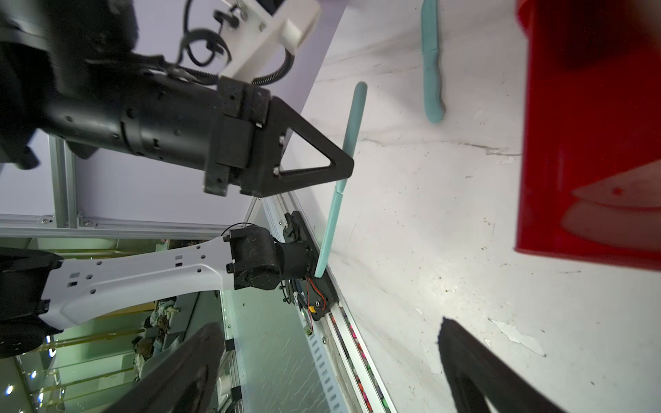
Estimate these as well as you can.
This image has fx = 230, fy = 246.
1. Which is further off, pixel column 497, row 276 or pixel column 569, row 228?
pixel column 497, row 276
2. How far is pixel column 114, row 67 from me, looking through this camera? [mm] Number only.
144
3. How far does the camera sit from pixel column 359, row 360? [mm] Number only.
331
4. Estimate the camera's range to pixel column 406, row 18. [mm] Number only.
326
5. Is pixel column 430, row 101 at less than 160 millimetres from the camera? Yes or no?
No.
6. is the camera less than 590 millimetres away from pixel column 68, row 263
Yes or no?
Yes.
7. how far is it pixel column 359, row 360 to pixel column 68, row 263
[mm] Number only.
394
